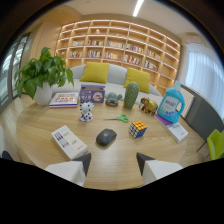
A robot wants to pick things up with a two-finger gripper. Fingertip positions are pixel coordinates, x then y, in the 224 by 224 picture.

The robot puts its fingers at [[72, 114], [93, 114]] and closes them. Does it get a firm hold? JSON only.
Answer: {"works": false, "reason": "misses"}

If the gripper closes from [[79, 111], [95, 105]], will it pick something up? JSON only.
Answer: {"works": true}

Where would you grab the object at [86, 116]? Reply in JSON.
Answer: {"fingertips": [[79, 108], [95, 108]]}

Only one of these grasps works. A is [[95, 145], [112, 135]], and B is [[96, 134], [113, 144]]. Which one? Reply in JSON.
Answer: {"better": "B", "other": "finger_hits_object"}

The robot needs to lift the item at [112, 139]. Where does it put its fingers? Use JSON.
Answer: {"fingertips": [[98, 133], [115, 143]]}

